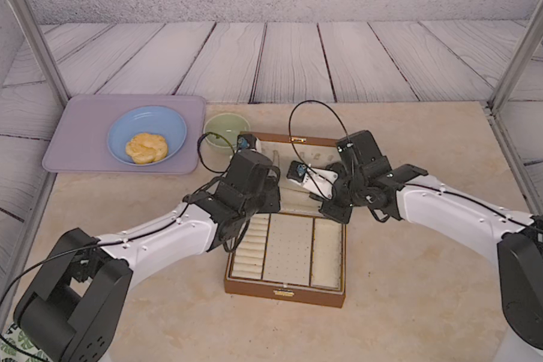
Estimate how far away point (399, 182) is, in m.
0.67
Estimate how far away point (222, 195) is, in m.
0.71
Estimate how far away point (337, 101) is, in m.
1.26
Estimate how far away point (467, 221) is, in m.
0.56
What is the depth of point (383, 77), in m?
1.21
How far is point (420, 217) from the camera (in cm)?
62.8
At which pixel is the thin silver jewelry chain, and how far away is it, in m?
(166, 292), 0.903 m
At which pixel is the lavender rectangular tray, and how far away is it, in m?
(90, 117), 1.208 m
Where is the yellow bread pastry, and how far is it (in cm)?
(144, 147), 109.6 cm
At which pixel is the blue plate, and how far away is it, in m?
(143, 118), 1.190 m
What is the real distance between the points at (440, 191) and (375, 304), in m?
0.38
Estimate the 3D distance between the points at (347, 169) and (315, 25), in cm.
45.8
